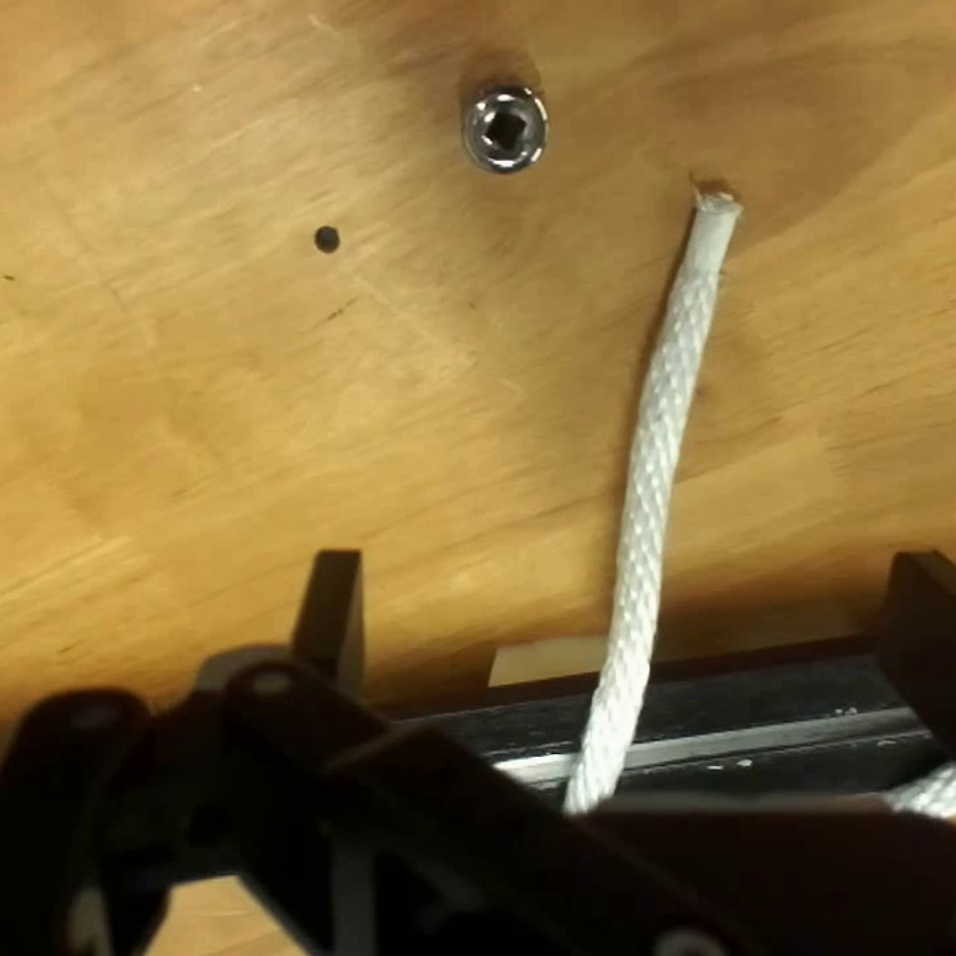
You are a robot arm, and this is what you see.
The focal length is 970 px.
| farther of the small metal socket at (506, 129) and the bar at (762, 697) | the bar |
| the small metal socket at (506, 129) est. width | 2.6 centimeters |
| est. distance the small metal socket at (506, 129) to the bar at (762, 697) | 22.6 centimeters |
